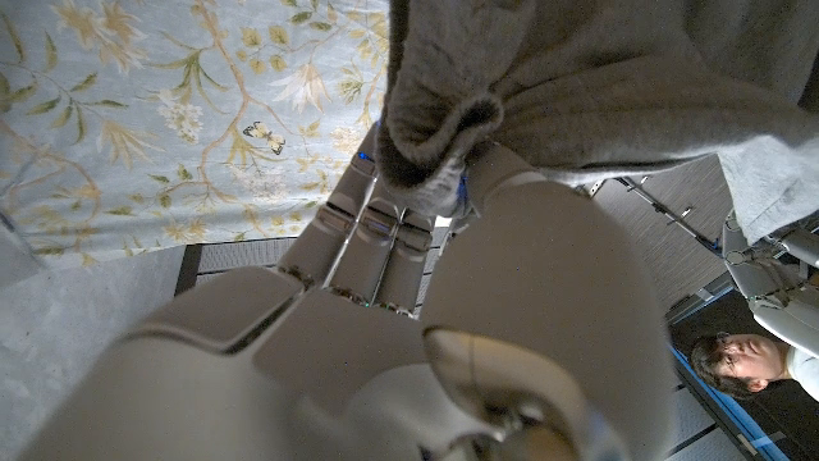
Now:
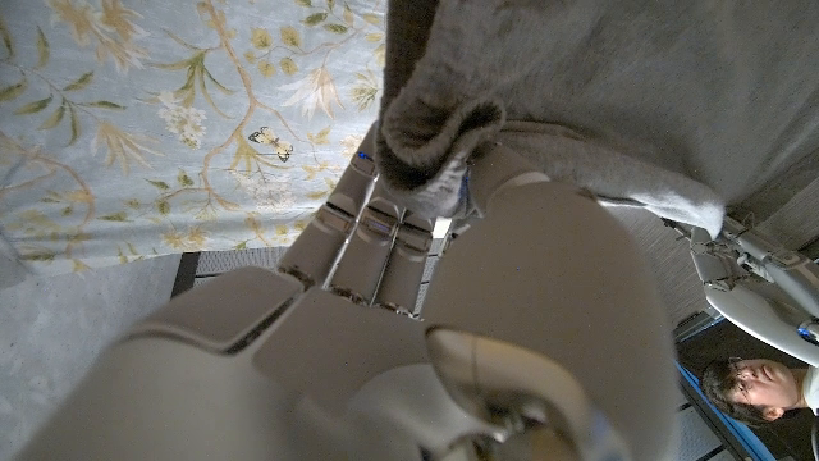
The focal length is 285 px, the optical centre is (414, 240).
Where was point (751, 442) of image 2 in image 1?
[741, 417]
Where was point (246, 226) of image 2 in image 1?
[244, 217]
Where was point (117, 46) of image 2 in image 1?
[118, 49]
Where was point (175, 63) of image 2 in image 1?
[172, 63]
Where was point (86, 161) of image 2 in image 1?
[92, 158]
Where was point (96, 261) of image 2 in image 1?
[103, 254]
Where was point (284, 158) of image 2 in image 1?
[278, 151]
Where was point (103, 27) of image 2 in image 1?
[105, 31]
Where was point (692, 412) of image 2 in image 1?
[686, 393]
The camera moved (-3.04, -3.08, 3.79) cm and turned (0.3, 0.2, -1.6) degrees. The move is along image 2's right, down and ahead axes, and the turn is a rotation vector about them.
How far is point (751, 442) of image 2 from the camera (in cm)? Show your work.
Same point in image 1: (741, 417)
Lens distortion: small, but non-square pixels can throw off triangulation
Estimated depth ≈ 143.7 cm
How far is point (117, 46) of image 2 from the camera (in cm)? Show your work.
Same point in image 1: (118, 49)
Lens distortion: small, but non-square pixels can throw off triangulation
Estimated depth ≈ 44.7 cm
